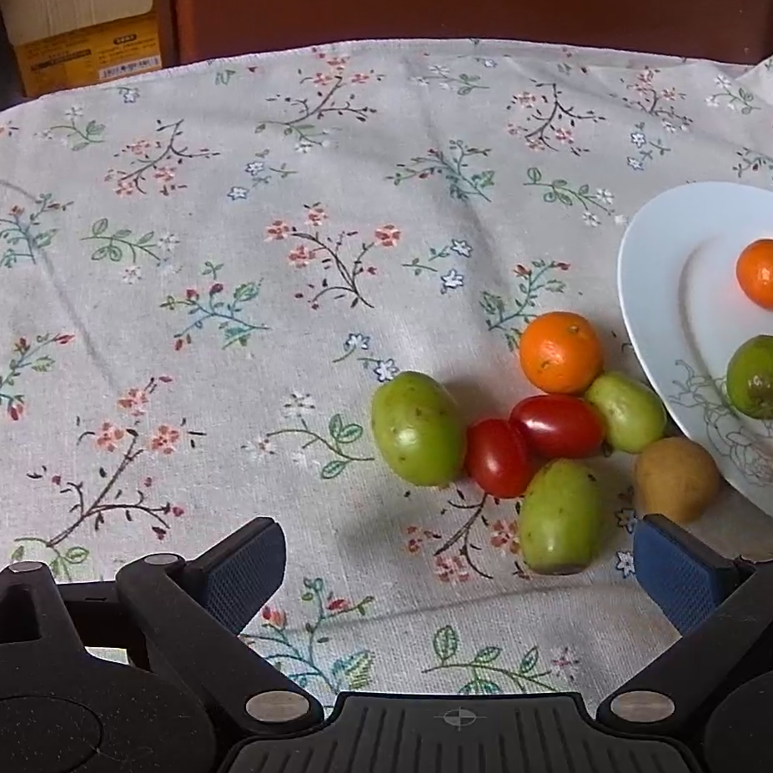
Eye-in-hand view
Reading the picture like a line of English text, which of the green lime or the tangerine @ (559, 346) would you reach first?
1. the green lime 2. the tangerine
Answer:
2. the tangerine
Told to pick the object farther left in the photo, which should the robot choose: the green lime or the green fruit @ (416, 422)?
1. the green fruit 2. the green lime
Answer:
1. the green fruit
If the arm must stay on the far side of the green fruit @ (416, 422) from the tangerine @ (559, 346), which side of the green fruit @ (416, 422) should it be on, right or left?
1. right 2. left
Answer:
2. left
